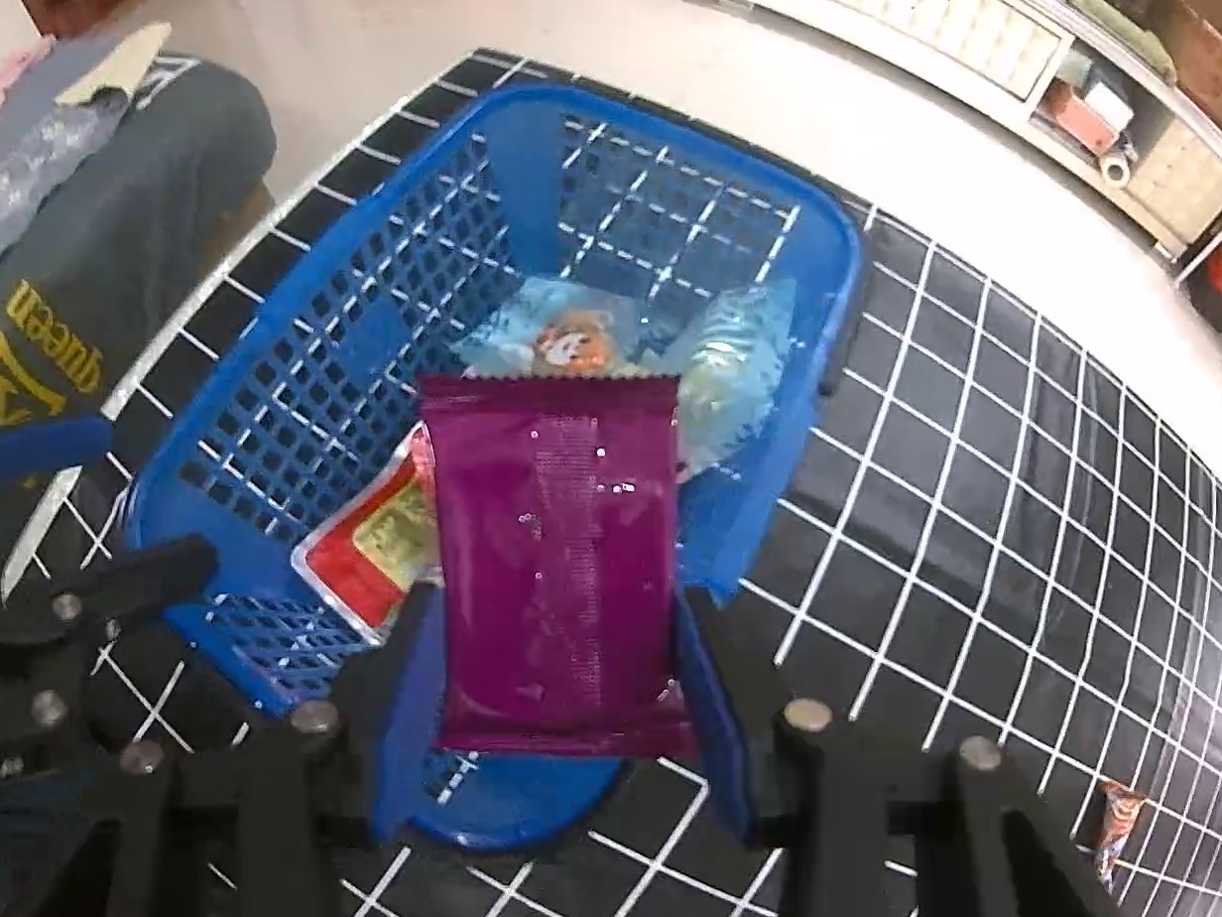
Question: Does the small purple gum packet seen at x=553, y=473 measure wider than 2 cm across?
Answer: yes

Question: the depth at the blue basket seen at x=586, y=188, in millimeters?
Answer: approx. 267 mm

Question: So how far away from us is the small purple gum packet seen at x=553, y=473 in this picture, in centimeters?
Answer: approx. 11.2 cm

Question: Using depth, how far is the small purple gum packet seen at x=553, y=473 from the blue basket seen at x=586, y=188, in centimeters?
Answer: approx. 20.0 cm

